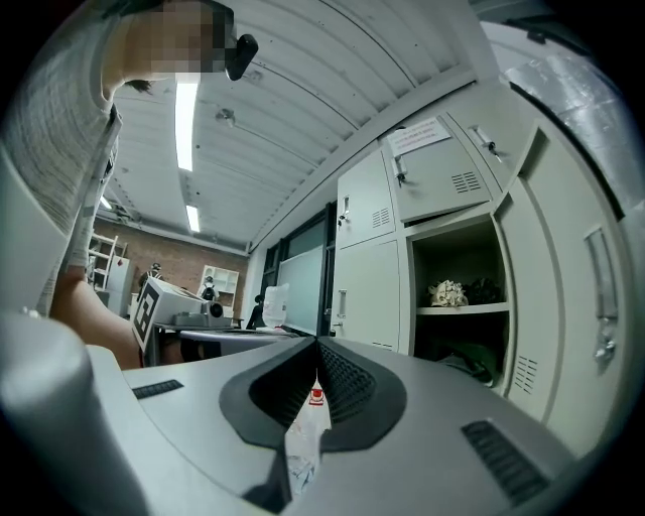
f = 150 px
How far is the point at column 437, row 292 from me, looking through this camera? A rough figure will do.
About 0.34 meters

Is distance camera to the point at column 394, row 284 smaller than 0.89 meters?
Yes

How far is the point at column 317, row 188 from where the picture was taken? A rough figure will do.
About 1.95 meters

